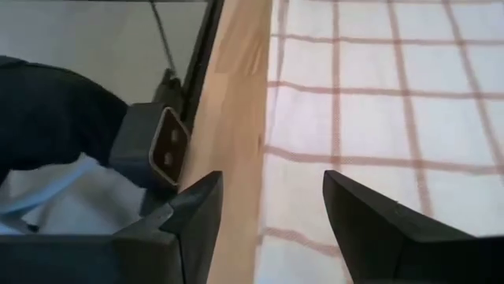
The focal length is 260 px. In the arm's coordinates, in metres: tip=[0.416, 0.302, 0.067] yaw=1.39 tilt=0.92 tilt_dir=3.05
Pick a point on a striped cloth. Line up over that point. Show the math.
Striped cloth: at (386, 102)
Spot straight below the gripper: (279, 225)
Gap right in the image ≈ 0.092 m
Gap up in the image ≈ 0.094 m
Image right, in the arm's axes = (cos(yaw), sin(yaw)) = (cos(1.39), sin(1.39)) = (0.180, 0.984)
Image up, in the arm's axes = (-sin(yaw), cos(yaw)) = (-0.984, 0.180)
Move = gap right × image right + gap up × image up = 0.092 × (0.180, 0.984) + 0.094 × (-0.984, 0.180) = (-0.076, 0.107) m
New position = tip + move = (0.416, 0.302) + (-0.076, 0.107) = (0.340, 0.409) m
Length of the move = √((-0.076)² + 0.107²) = 0.131 m
Lined up already (within 0.02 m)? 0.131 ≥ 0.02, so no
